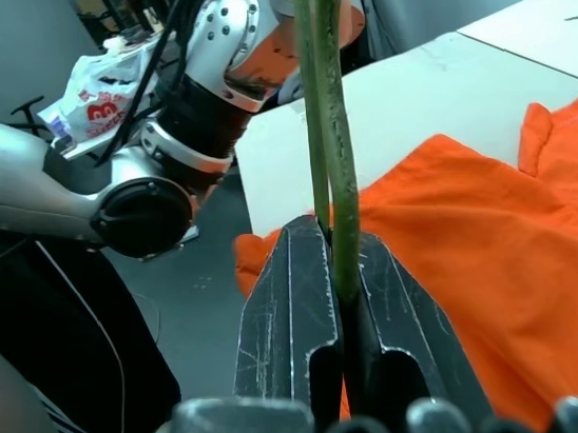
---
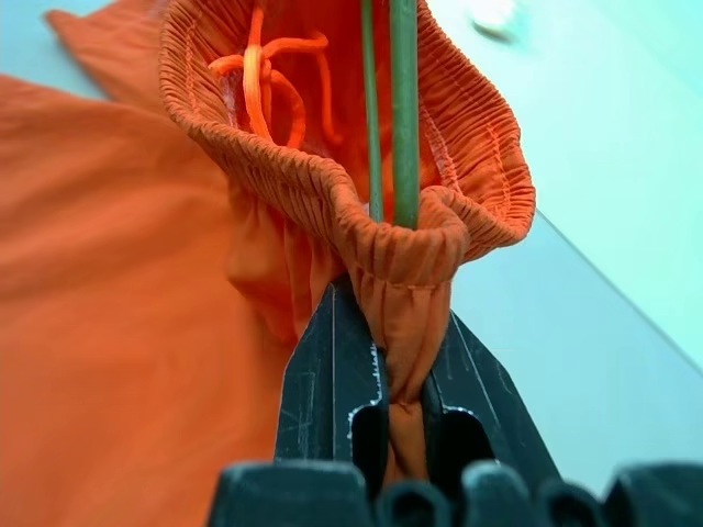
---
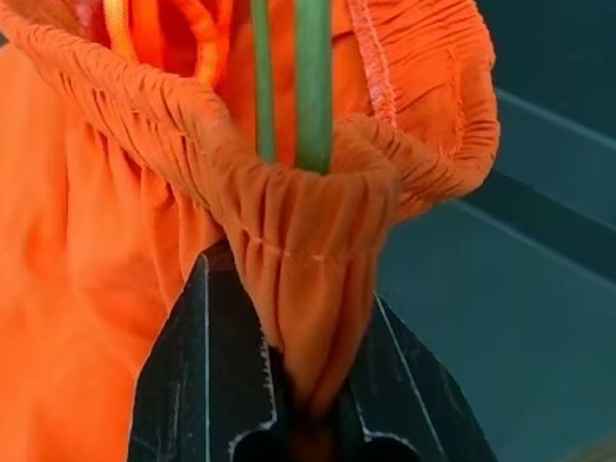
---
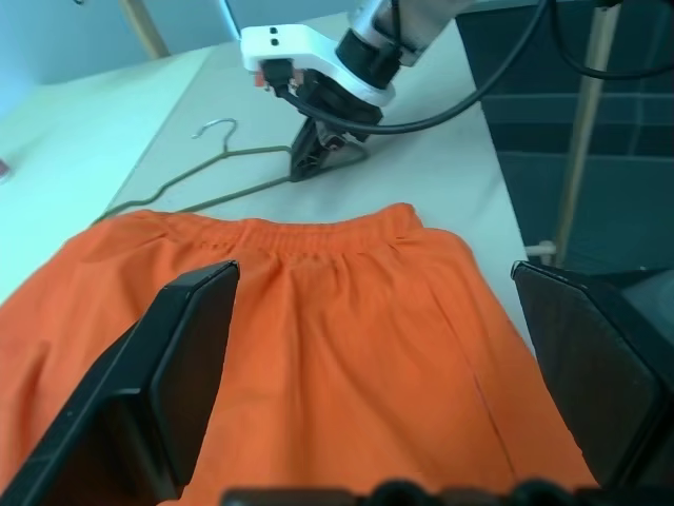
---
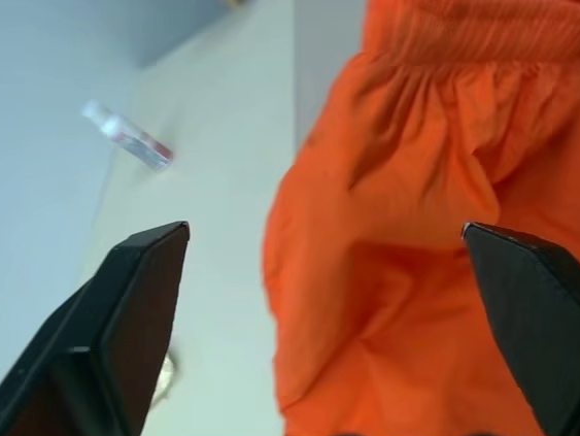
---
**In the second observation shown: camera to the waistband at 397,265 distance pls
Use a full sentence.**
The distance between the lens and the waistband at 397,265 is 64 millimetres.

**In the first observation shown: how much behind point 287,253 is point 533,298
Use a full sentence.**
The extra depth of point 533,298 over point 287,253 is 163 millimetres.

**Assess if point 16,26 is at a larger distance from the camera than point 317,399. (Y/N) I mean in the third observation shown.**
Y

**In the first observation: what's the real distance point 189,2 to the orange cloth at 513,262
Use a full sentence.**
Between point 189,2 and the orange cloth at 513,262, the distance is 258 millimetres.

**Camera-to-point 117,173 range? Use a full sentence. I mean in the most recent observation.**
The camera is separated from point 117,173 by 662 millimetres.

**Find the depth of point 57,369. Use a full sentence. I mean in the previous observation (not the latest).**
Seen from the camera, point 57,369 lies at a depth of 262 millimetres.

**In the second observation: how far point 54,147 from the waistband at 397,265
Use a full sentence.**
The direct distance between point 54,147 and the waistband at 397,265 works out to 238 millimetres.

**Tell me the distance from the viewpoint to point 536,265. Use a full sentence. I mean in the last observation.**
In camera coordinates, point 536,265 has a depth of 77 millimetres.

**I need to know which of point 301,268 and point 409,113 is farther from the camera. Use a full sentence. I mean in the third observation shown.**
Ranking point 301,268 and point 409,113 by depth, the farther comes out as point 409,113.

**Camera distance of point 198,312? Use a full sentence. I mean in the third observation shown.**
Measured from the camera, point 198,312 is 69 millimetres away.

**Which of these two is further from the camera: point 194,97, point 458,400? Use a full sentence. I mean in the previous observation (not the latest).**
Of point 194,97 and point 458,400, the camera is farther from point 194,97.

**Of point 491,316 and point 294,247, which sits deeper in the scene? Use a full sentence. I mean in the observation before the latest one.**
Between point 491,316 and point 294,247, the object deeper in the scene is point 294,247.

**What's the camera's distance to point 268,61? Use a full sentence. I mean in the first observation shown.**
Along the camera's viewing axis, point 268,61 is 250 millimetres out.

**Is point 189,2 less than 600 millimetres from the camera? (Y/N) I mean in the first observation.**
Y

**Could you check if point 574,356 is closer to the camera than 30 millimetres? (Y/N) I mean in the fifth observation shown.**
N

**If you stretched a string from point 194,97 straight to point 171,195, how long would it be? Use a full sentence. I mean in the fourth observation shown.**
The distance of point 194,97 from point 171,195 is about 227 millimetres.

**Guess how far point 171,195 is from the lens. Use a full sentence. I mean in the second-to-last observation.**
Looking through the camera, point 171,195 is about 411 millimetres away.

